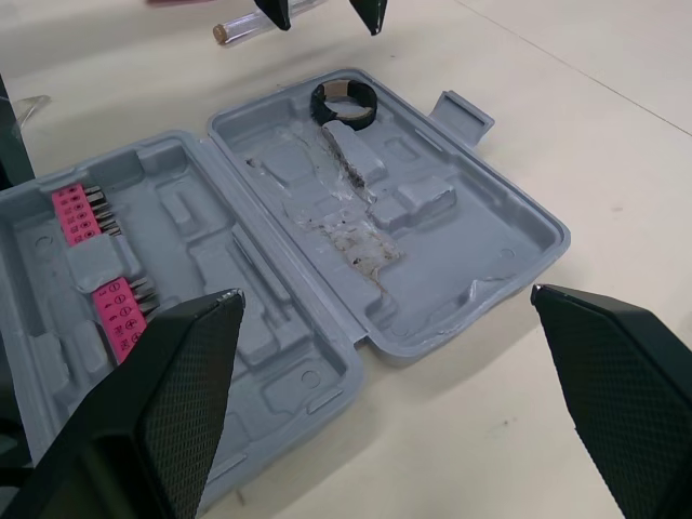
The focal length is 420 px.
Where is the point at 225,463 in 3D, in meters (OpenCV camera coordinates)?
(-0.045, 0.073, 0.153)

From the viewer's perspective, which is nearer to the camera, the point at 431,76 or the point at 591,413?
the point at 591,413

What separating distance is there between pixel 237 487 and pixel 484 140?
25.4 cm

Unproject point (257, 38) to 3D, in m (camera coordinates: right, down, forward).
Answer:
(-0.081, -0.194, 0.371)

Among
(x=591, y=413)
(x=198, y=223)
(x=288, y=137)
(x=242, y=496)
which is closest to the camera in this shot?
(x=591, y=413)

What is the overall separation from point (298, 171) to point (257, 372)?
129 millimetres

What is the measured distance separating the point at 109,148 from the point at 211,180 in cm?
9.5

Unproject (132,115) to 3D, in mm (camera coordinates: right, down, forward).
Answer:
(-156, -104, 304)

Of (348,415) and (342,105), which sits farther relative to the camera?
(342,105)

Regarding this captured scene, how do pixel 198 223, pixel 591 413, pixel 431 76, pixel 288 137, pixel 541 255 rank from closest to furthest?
pixel 591 413 → pixel 541 255 → pixel 198 223 → pixel 288 137 → pixel 431 76

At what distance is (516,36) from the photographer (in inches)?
14.88

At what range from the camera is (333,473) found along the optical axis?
0.550 feet

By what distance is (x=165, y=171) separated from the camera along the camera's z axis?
257mm

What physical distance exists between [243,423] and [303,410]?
27 millimetres

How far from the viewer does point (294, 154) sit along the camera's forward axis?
26.9cm

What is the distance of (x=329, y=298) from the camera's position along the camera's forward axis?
19.6cm

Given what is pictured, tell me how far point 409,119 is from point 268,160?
0.308 feet

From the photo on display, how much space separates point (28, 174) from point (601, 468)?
32.6 centimetres

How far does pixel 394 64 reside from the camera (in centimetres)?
34.9

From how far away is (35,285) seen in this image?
210mm

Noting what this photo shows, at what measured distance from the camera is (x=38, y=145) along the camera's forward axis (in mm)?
284

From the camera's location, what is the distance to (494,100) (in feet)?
1.048

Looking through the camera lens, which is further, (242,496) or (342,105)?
(342,105)
